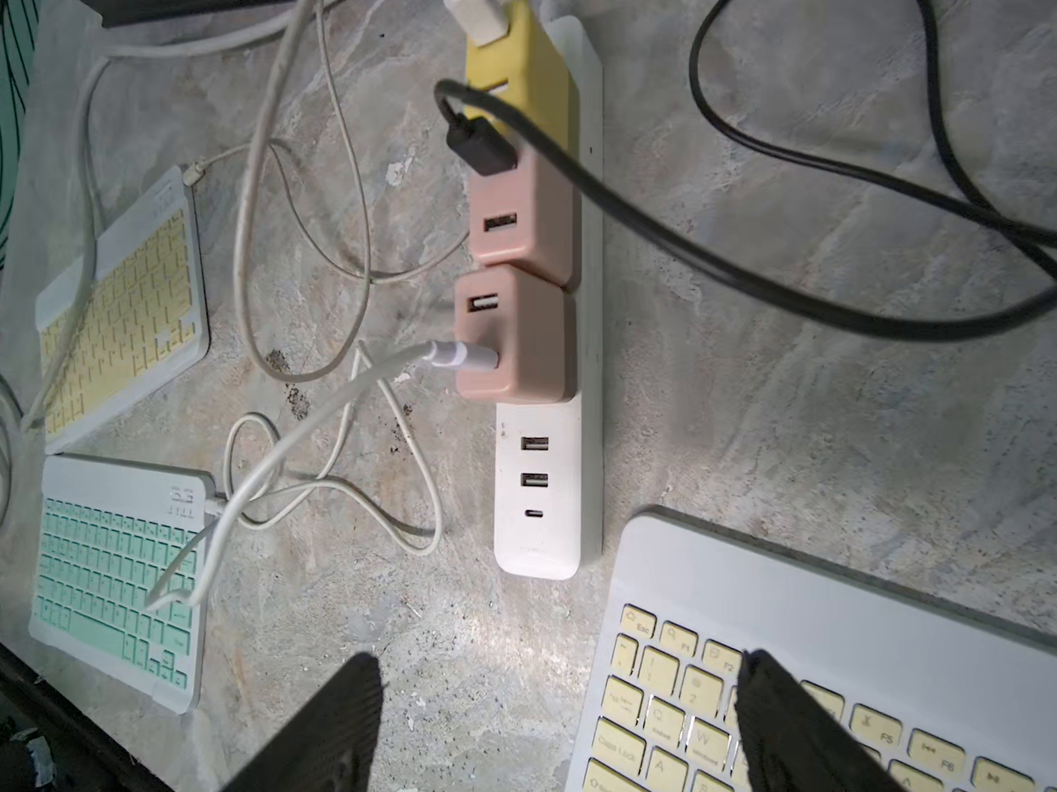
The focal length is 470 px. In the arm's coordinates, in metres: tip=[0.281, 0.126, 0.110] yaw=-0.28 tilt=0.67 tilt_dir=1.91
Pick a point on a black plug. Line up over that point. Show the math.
Black plug: at (476, 140)
Spot straight below the gripper: (661, 564)
Gap right in the picture ≈ -0.038 m
Gap up in the picture ≈ 0.131 m
Picture right, in the arm's axes = (cos(yaw), sin(yaw)) = (cos(-0.28), sin(-0.28)) = (0.961, -0.276)
Picture up, in the arm's axes = (-sin(yaw), cos(yaw)) = (0.276, 0.961)
Move = gap right × picture right + gap up × picture up = -0.038 × (0.961, -0.276) + 0.131 × (0.276, 0.961) = (0.000, 0.136) m
New position = tip + move = (0.281, 0.126) + (0.000, 0.136) = (0.281, 0.262) m
Length of the move = √(0.000² + 0.136²) = 0.136 m
Lined up to begin with (within 0.02 m)? 0.136 ≥ 0.02, so no
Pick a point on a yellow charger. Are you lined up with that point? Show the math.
Yellow charger: at (512, 67)
Spot straight below the gripper: (661, 564)
Gap right in the picture ≈ -0.034 m
Gap up in the picture ≈ 0.160 m
Picture right, in the arm's axes = (cos(yaw), sin(yaw)) = (cos(-0.28), sin(-0.28)) = (0.961, -0.276)
Picture up, in the arm's axes = (-sin(yaw), cos(yaw)) = (0.276, 0.961)
Move = gap right × picture right + gap up × picture up = -0.034 × (0.961, -0.276) + 0.160 × (0.276, 0.961) = (0.011, 0.163) m
New position = tip + move = (0.281, 0.126) + (0.011, 0.163) = (0.292, 0.289) m
Length of the move = √(0.011² + 0.163²) = 0.163 m
Lined up (within 0.02 m)? 0.163 ≥ 0.02, so no
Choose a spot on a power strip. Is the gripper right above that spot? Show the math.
Power strip: at (549, 438)
Spot straight below the gripper: (661, 564)
Gap right in the picture ≈ -0.041 m
Gap up in the picture ≈ 0.048 m
Picture right, in the arm's axes = (cos(yaw), sin(yaw)) = (cos(-0.28), sin(-0.28)) = (0.961, -0.276)
Picture up, in the arm's axes = (-sin(yaw), cos(yaw)) = (0.276, 0.961)
Move = gap right × picture right + gap up × picture up = -0.041 × (0.961, -0.276) + 0.048 × (0.276, 0.961) = (-0.026, 0.057) m
New position = tip + move = (0.281, 0.126) + (-0.026, 0.057) = (0.255, 0.183) m
Length of the move = √((-0.026)² + 0.057²) = 0.063 m
Lined up (within 0.02 m)? 0.063 ≥ 0.02, so no
